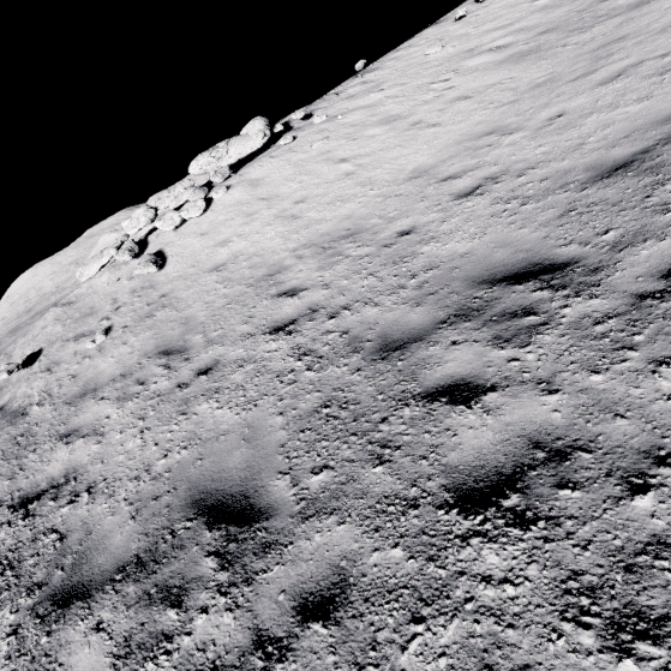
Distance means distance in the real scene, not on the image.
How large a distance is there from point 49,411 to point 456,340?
715cm

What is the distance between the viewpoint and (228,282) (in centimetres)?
845

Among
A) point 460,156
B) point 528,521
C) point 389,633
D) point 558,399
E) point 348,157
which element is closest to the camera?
point 389,633

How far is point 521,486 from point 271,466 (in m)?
2.29

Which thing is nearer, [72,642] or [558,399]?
[558,399]

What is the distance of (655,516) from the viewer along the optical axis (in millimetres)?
2071

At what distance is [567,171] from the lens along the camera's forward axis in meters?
6.05

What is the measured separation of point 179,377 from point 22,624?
3.29 meters

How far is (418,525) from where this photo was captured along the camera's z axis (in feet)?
8.66

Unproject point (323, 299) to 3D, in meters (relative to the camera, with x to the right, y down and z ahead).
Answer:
(-0.19, -0.58, 6.25)

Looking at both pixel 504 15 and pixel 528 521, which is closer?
pixel 528 521

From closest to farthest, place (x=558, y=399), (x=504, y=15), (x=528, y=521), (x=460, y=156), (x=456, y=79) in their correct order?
(x=528, y=521) < (x=558, y=399) < (x=460, y=156) < (x=456, y=79) < (x=504, y=15)

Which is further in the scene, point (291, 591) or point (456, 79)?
point (456, 79)

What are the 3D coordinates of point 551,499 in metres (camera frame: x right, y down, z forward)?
(1.38, 1.05, 2.38)

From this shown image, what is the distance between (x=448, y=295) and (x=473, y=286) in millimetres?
324

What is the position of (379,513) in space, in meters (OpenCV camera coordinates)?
(0.34, 1.35, 2.85)

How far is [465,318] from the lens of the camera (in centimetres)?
436

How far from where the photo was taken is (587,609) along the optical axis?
1886 millimetres

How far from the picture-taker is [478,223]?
604cm

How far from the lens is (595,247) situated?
4.23 metres

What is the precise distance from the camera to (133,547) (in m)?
3.74

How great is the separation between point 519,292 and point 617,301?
0.97 metres

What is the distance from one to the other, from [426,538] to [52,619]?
3.53 meters
